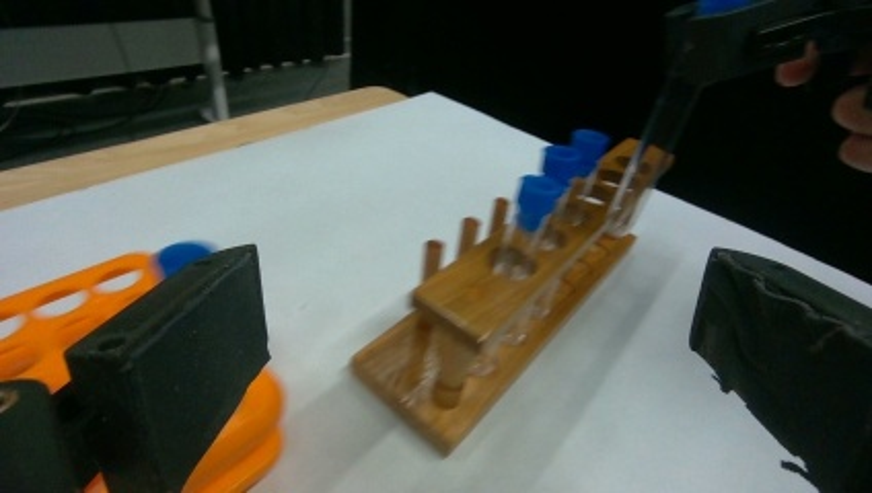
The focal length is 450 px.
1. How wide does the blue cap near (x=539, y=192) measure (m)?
0.015 metres
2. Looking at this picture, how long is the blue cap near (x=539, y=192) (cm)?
2.2 centimetres
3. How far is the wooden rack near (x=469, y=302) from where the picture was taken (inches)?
6.8 inches
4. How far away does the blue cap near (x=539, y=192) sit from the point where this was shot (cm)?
17.4 centimetres
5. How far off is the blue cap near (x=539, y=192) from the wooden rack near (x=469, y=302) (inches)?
2.0 inches
